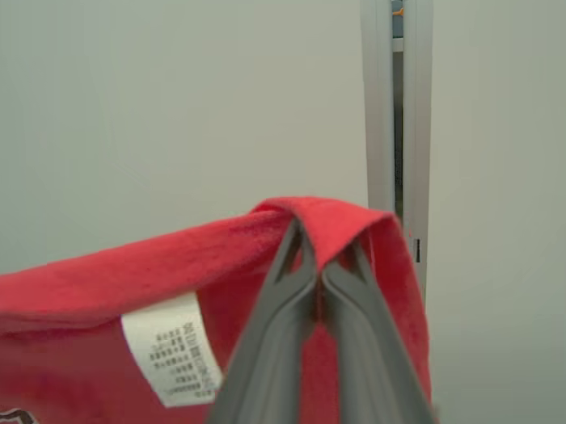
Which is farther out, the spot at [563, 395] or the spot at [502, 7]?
Between the spot at [502, 7] and the spot at [563, 395], the one that lies farther from the camera is the spot at [563, 395].
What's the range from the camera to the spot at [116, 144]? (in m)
The estimated depth of the spot at [116, 144] from the camera is 0.525 metres.
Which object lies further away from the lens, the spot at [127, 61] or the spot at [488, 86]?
Out of the spot at [127, 61] and the spot at [488, 86], the one further from the camera is the spot at [127, 61].
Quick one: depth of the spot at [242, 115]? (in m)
The distance between the lens and the spot at [242, 115] is 0.464 metres.
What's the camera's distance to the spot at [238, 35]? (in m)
Along the camera's viewing axis, the spot at [238, 35] is 0.427 metres out.
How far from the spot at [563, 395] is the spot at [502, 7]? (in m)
Between the spot at [502, 7] and the spot at [563, 395], the distance is 0.450 metres.
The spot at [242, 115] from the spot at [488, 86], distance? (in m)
The distance from the spot at [242, 115] to the spot at [488, 86] is 0.263 metres.
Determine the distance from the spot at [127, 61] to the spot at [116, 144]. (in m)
The vector from the spot at [127, 61] to the spot at [116, 144] has a length of 0.108 metres.
